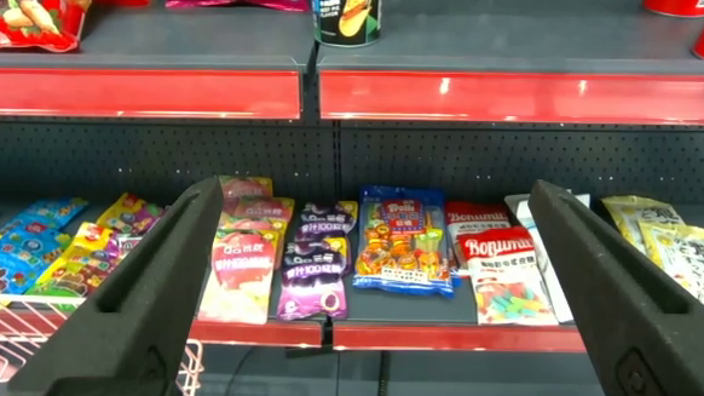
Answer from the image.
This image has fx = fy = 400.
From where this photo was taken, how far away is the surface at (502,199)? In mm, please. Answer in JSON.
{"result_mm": 816}
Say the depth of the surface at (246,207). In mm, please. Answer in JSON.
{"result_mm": 776}
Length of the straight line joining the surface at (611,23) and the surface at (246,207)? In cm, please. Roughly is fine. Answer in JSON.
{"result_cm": 63}
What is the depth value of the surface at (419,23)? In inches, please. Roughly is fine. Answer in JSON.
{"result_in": 16}
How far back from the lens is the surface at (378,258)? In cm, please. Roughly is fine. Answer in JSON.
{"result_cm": 65}
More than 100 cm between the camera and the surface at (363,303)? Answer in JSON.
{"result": false}
